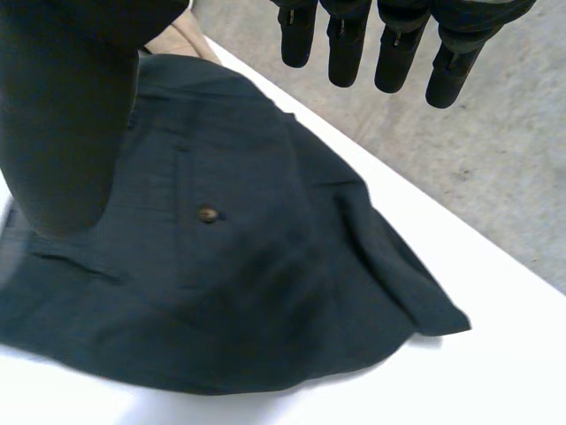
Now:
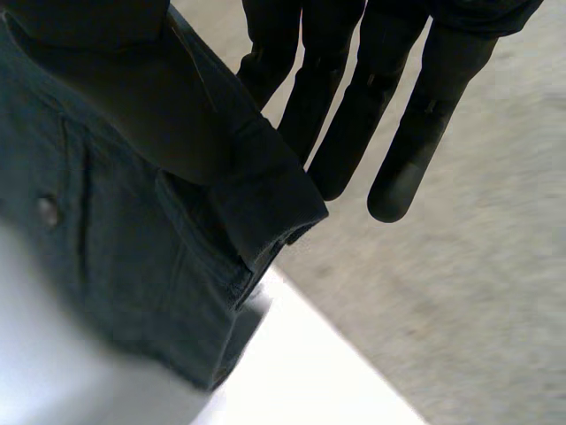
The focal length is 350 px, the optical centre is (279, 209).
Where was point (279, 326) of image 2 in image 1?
[423, 234]
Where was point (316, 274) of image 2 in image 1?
[454, 182]
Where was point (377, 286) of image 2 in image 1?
[532, 184]
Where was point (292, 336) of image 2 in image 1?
[439, 244]
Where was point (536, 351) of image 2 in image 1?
out of view
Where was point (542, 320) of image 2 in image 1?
out of view
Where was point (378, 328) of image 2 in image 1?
[538, 231]
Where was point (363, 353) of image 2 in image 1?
[519, 260]
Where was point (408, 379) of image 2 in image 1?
out of view
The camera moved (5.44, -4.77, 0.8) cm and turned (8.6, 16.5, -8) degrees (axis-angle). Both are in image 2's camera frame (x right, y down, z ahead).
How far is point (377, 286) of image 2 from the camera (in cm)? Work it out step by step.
Same point in image 1: (532, 184)
Lens distortion: small
With the camera's turn undone = (532, 184) rotated by (-8.6, -16.5, 8) degrees = (401, 261)
Shift in y = 261 - 286 = -25 px
Pixels from centre = 261 - 209 = 52 px
Depth = (focal length * move down - pixels from centre * move ahead) / shift = (350 * (-4.77) - 52 * 0.8) / (-25) = (-1669.5 - 41.6) / (-25) = -1711.1 / (-25) = 68.4 cm
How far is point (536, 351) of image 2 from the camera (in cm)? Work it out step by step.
Same point in image 1: out of view, so can't triangulate
Depth by eye ~ 59.2 cm
